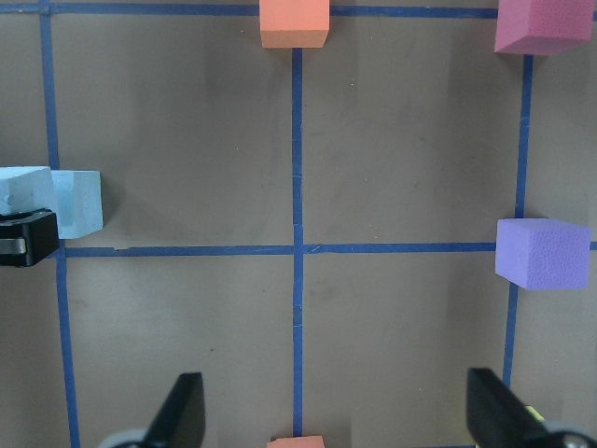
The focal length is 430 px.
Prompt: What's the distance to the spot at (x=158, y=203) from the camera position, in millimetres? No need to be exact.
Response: 444

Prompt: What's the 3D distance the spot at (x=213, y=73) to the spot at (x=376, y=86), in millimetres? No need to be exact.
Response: 163

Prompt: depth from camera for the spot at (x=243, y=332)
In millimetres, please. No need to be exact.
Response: 468

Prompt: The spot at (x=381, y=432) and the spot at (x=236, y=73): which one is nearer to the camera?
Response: spot at (x=236, y=73)

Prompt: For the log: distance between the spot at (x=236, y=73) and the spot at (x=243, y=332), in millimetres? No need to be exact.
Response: 269

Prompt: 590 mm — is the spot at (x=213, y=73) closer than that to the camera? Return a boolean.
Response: True

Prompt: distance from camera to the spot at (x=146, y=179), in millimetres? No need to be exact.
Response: 439

